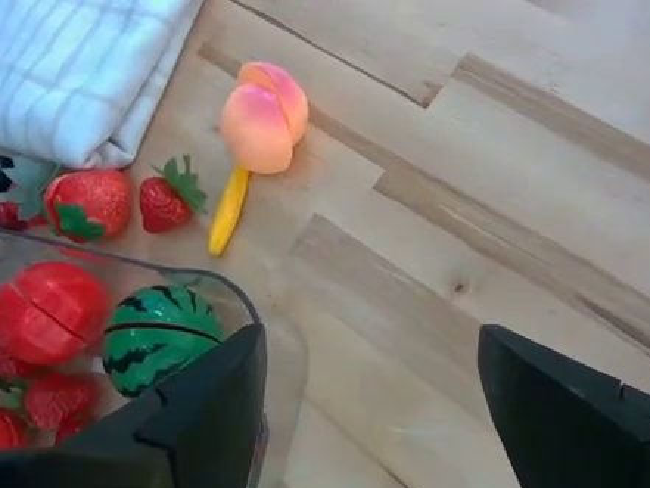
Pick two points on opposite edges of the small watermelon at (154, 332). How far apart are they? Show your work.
True size ≈ 5.6 cm
Opposite edges: (103, 363), (206, 302)
Size in pixels = √((206 − 103)² + (363 − 302)²) = 120 px
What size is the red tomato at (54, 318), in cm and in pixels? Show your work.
True size ≈ 5.3 cm
Opposite edges: (19, 274), (80, 351)
Size in pixels = √((80 − 19)² + (351 − 274)²) = 98 px
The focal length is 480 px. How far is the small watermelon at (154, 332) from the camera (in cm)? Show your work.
Distance from the camera = focal length × true size / size in pixels = 480 × 5.6 / 120 = 22.4 cm
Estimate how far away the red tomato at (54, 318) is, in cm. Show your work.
Distance from the camera = focal length × true size / size in pixels = 480 × 5.3 / 98 = 26.0 cm
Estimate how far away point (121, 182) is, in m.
0.295
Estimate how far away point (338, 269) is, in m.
0.279
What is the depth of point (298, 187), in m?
0.292
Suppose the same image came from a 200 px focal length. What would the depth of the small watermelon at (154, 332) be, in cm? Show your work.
Distance from the camera = focal length × true size / size in pixels = 200 × 5.6 / 120 = 9.3 cm
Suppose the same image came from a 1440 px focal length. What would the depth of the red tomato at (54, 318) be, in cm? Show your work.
Distance from the camera = focal length × true size / size in pixels = 1440 × 5.3 / 98 = 77.9 cm
